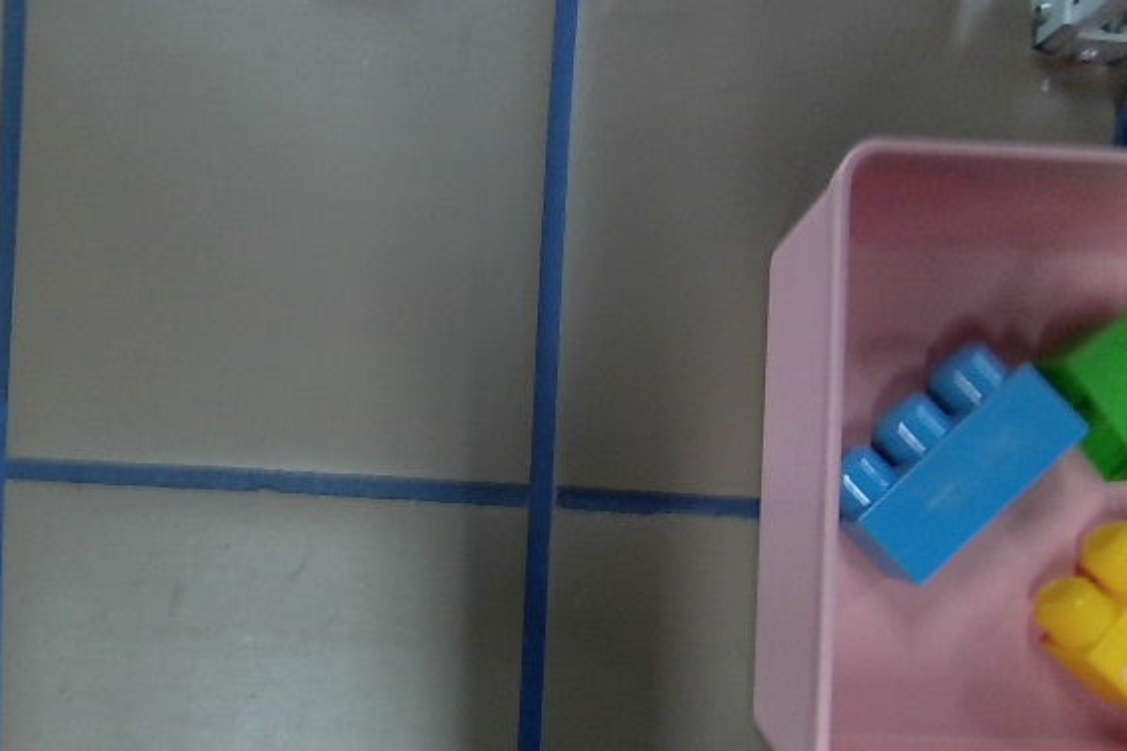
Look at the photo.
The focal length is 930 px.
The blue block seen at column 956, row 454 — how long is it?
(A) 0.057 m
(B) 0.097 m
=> B
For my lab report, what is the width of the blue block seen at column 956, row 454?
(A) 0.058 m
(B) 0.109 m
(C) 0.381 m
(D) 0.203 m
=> A
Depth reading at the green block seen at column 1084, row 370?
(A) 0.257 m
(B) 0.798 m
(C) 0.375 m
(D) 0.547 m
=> C
